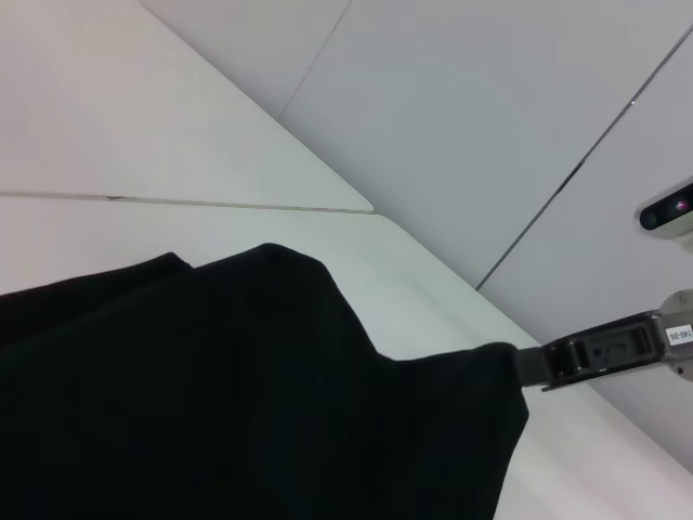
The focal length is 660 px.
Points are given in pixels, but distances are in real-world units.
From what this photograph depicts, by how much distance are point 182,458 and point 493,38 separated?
27.11 inches

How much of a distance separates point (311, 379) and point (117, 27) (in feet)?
2.052

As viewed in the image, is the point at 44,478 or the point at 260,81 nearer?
the point at 44,478

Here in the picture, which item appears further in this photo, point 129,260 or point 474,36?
point 474,36

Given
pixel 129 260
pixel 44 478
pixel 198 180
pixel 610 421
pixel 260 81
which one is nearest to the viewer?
pixel 44 478

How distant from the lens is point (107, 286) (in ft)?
1.182

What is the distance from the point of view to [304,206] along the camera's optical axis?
699mm

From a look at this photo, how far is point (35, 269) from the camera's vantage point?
346mm

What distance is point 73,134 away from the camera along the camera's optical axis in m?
0.503

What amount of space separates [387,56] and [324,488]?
2.205 ft

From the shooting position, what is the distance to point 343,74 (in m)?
0.905

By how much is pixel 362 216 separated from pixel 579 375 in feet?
1.370

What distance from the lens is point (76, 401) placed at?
27.8 cm

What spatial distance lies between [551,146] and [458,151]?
0.374 feet

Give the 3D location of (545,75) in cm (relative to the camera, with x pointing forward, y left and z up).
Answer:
(79.5, -24.6, 22.6)

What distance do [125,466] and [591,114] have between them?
68.6 centimetres

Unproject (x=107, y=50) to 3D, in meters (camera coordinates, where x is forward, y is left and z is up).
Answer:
(0.723, 0.251, 0.232)

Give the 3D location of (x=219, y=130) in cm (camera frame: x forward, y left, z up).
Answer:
(73.1, 13.3, 14.8)

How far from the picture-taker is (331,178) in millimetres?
854

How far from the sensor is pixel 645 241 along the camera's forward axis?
0.766m

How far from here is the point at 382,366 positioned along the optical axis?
0.449 meters

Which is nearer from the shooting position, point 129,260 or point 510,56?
point 129,260

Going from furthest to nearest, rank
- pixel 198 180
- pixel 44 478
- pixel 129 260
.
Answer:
1. pixel 198 180
2. pixel 129 260
3. pixel 44 478
